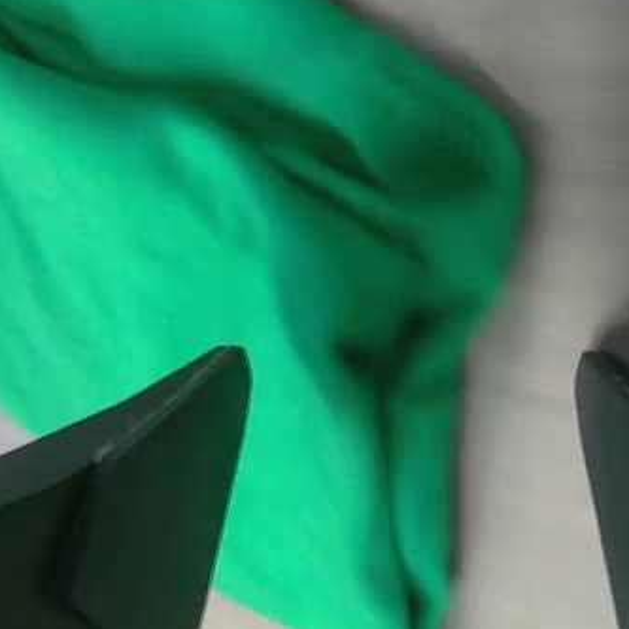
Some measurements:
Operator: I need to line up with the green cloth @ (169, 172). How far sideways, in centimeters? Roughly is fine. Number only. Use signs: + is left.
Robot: 5
